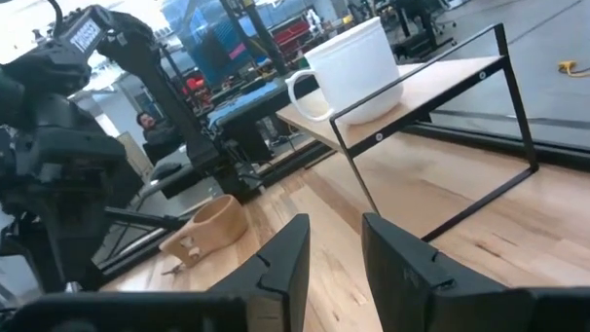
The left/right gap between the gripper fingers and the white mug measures 4 cm right.
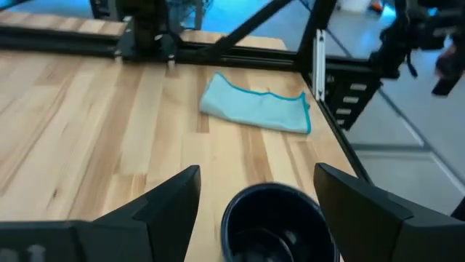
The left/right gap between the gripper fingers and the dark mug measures 4 cm right.
